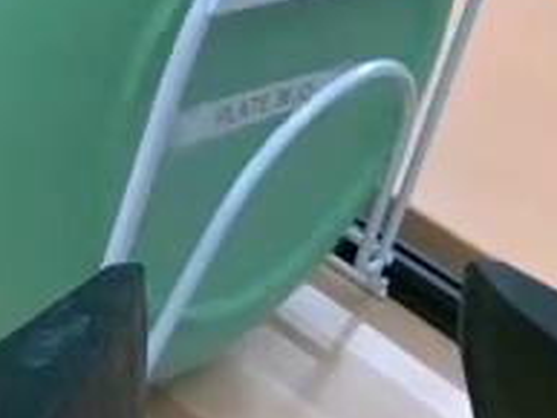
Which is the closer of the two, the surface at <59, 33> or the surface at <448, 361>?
the surface at <59, 33>
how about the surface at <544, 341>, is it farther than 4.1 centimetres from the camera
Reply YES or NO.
YES
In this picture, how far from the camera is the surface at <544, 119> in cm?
73.3 centimetres
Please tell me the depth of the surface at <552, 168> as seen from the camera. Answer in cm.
66.4 centimetres
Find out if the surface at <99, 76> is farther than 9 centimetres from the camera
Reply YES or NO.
YES
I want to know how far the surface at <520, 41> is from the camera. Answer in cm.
88.7 centimetres
